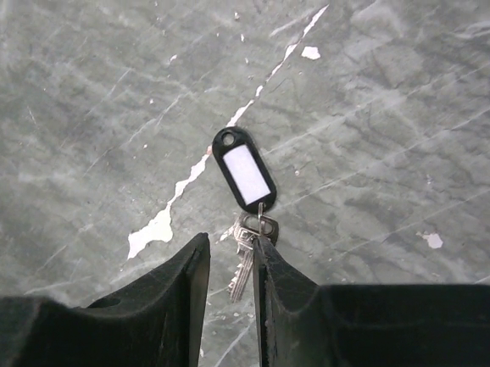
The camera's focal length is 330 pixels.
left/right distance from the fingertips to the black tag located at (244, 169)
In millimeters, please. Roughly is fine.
3 millimeters to the right.
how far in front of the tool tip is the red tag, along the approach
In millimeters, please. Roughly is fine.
Not in this picture.
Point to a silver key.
(242, 254)
